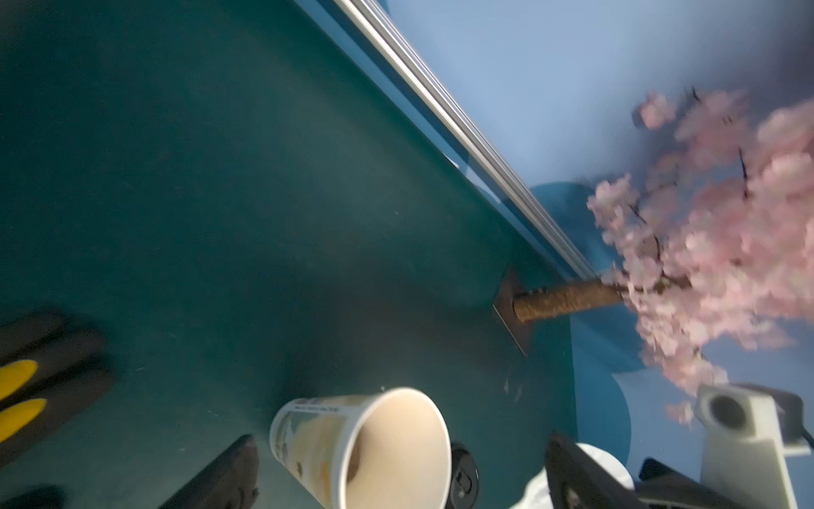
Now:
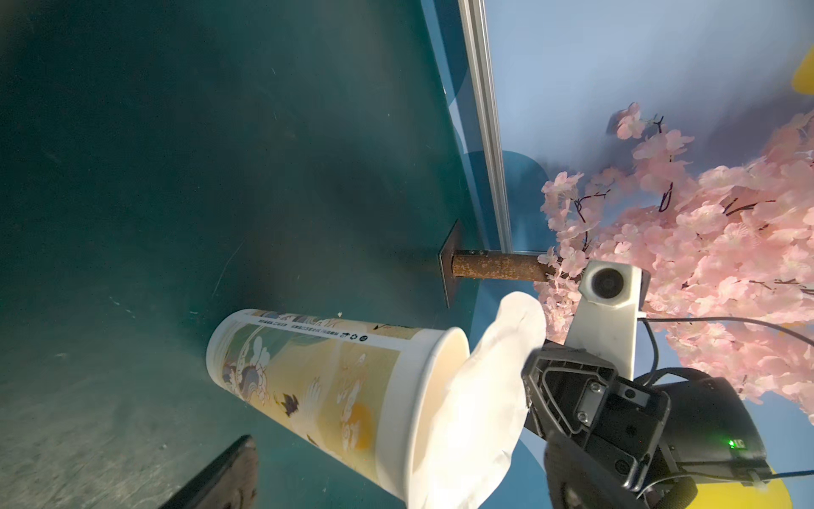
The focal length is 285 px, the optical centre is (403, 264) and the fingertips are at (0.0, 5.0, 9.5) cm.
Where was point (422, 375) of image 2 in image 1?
[351, 434]
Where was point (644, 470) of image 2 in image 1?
out of view
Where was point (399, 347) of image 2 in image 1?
[349, 413]
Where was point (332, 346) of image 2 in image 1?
[319, 420]
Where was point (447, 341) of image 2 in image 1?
[384, 401]
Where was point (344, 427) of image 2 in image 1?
[317, 482]
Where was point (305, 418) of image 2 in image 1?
[305, 478]
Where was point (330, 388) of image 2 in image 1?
[313, 453]
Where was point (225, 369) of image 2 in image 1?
[276, 448]
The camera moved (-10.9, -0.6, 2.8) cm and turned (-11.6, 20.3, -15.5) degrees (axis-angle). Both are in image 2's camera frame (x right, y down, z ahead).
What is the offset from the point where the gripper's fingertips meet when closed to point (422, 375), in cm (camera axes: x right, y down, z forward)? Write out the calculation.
In image 1: (351, 434)
Lens distortion: small
Without the rotation = (351, 434) rotated by (11.6, -20.3, 15.5) degrees = (205, 349)
Disparity in x = 205 - 422 = -217 px
Pixels from centre = 205 - 403 = -198 px
Depth = (focal length × move right - pixels from centre × move ahead) / disparity = (285 × (-10.9) - (-198) × 2.8) / (-217) = (-3106.5 - (-554.4)) / (-217) = -2552.1 / (-217) = 11.8 cm
Right of the camera ≈ 0.8 cm
Down from the camera ≈ 4.3 cm
From the fingertips = (right, down, depth) - fingertips = (0.8, 4.3, 11.8) - (0.0, 5.0, 9.5) = (0.8, -0.7, 2.3) cm
Between the fingers? no
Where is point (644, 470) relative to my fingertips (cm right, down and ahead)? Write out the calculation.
In image 1: out of view, so can't triangulate
Depth by eye ≈ 17.6 cm
Right of the camera ≈ 15.0 cm
Down from the camera ≈ 11.9 cm
From the fingertips = (right, down, depth) - fingertips = (15.0, 11.9, 17.6) - (0.0, 5.0, 9.5) = (15.0, 6.9, 8.1) cm
Between the fingers? no
